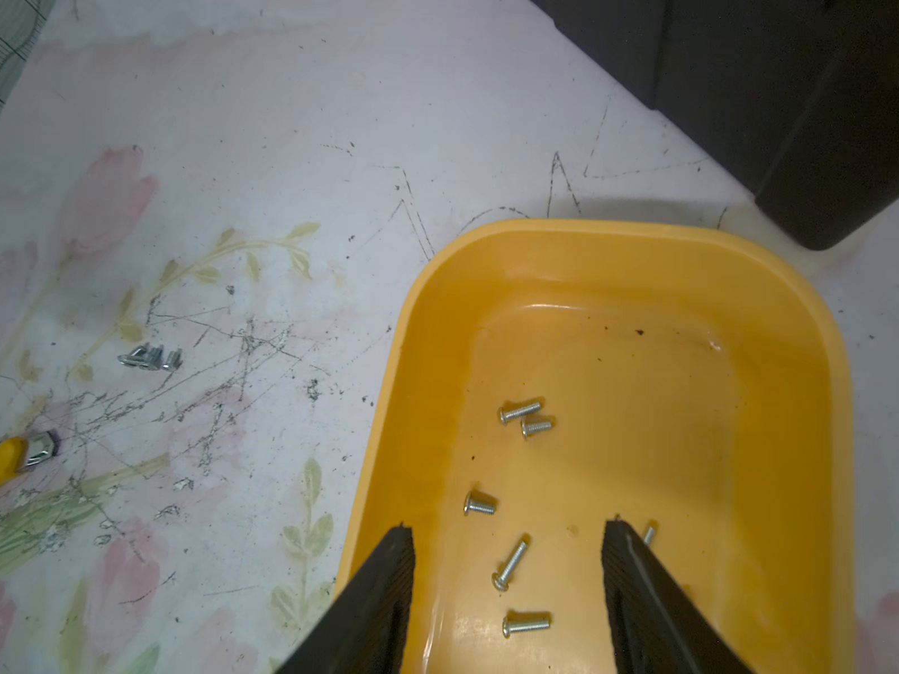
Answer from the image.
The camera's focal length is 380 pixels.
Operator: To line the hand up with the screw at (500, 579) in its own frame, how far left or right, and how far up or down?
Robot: 0.3 centimeters to the left, then 9.7 centimeters down
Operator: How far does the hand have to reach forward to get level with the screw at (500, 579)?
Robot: ~5.3 centimeters
